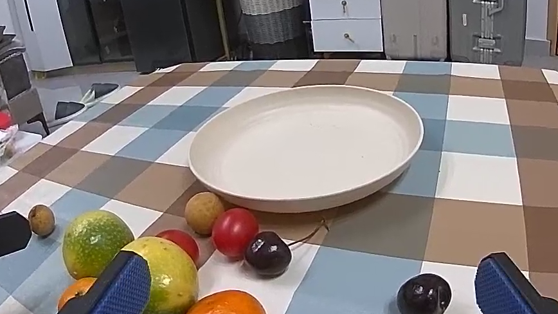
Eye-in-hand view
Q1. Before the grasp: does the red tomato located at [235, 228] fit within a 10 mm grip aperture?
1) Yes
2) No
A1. 2

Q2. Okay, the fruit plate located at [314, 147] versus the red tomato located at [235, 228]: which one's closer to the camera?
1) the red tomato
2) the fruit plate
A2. 1

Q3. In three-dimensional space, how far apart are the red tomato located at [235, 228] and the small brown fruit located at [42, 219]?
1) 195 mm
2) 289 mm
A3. 1

